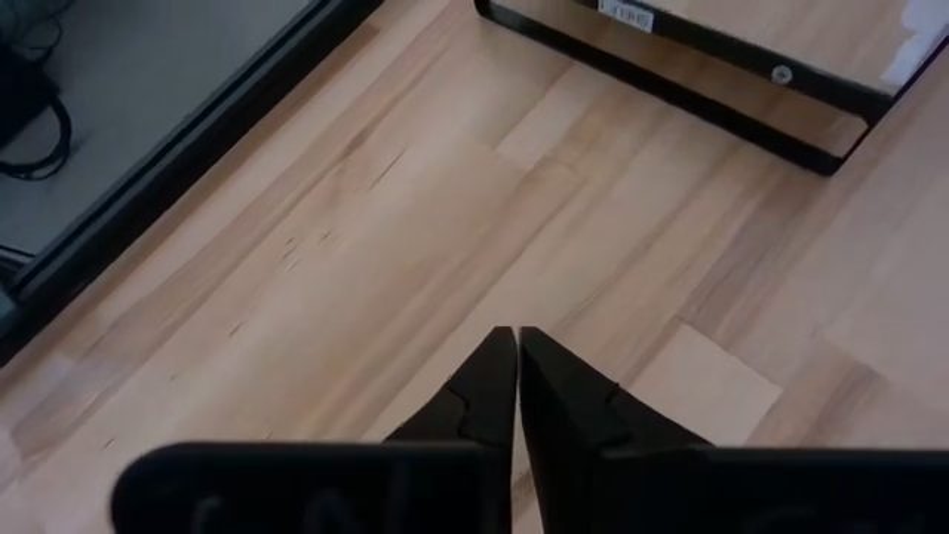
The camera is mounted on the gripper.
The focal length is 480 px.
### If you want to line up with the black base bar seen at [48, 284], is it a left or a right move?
left

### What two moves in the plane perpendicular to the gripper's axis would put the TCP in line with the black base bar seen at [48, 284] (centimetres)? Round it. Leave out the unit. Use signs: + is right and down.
-24, 4

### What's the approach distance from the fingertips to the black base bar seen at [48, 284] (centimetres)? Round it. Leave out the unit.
14

